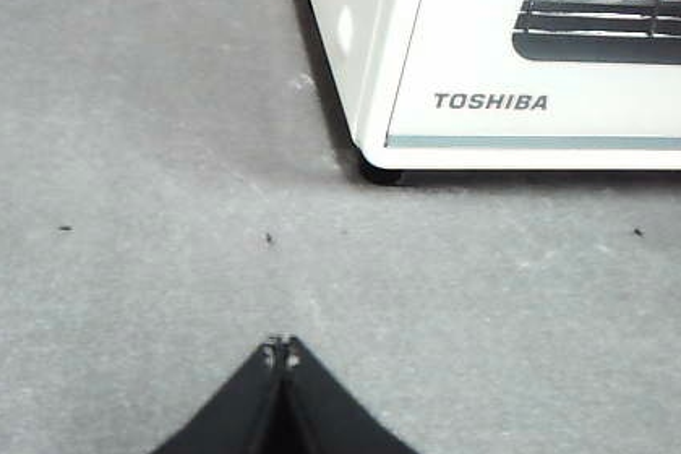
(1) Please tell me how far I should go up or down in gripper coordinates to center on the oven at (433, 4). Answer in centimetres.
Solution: up by 5.3
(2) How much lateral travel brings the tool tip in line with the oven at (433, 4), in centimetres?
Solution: right by 4.4
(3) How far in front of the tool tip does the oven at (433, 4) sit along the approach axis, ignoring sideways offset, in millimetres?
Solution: 123
